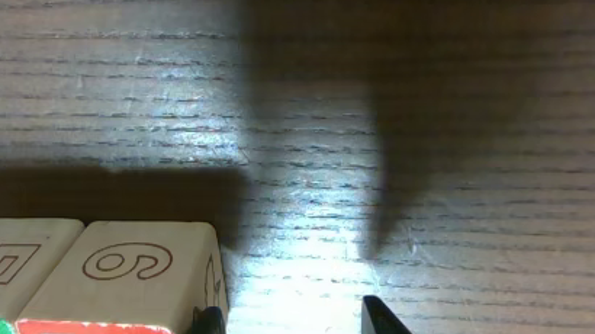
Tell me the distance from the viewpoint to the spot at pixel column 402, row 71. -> about 8.5 cm
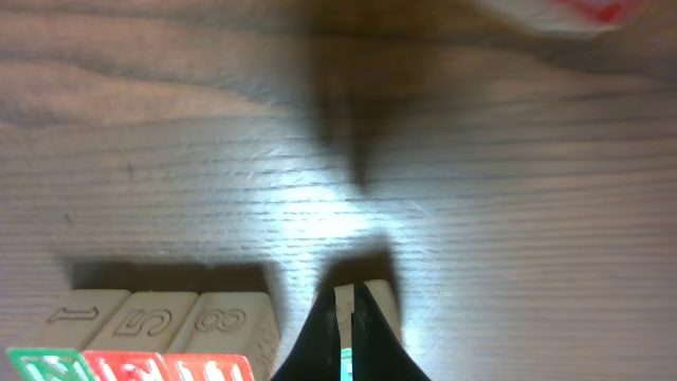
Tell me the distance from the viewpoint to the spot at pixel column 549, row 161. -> about 10.5 cm
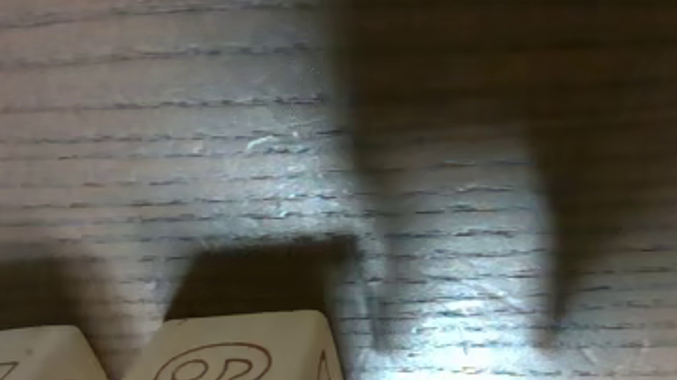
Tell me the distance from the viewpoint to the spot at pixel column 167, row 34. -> about 8.9 cm
